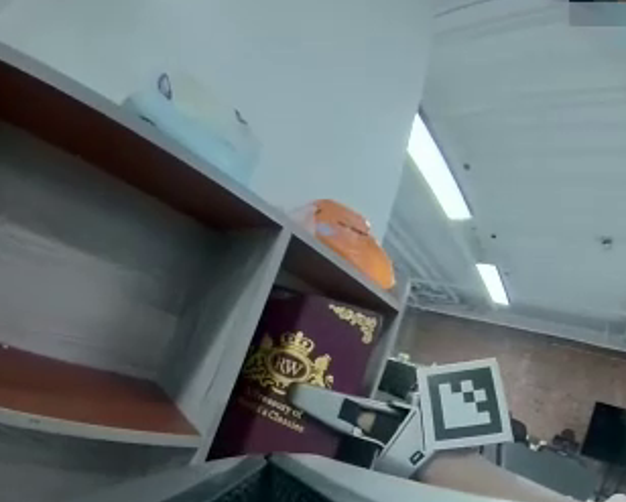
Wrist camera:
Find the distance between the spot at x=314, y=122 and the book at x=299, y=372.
15.5 in
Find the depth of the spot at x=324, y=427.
10.5 in
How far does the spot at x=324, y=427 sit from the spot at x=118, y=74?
17.1 in
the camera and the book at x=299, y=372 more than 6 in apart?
yep
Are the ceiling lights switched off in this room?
No, they're on
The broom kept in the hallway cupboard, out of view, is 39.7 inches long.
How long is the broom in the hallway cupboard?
39.7 inches
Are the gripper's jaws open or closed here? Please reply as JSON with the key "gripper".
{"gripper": "open"}
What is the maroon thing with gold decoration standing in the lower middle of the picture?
A book or book-shaped box
